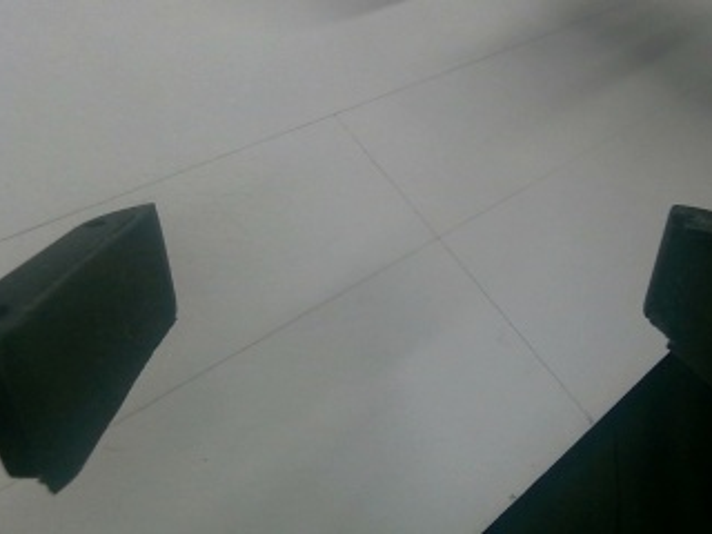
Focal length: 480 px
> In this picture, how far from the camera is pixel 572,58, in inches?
12.8
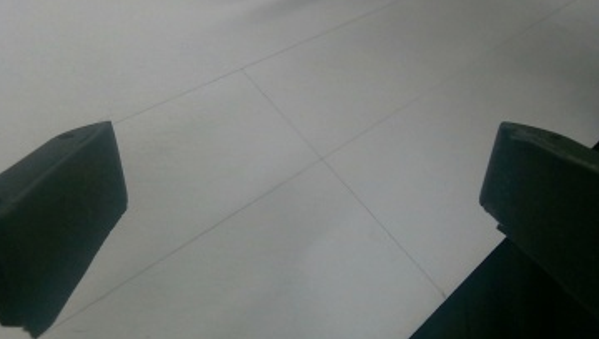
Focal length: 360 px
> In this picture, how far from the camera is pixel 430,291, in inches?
8.1
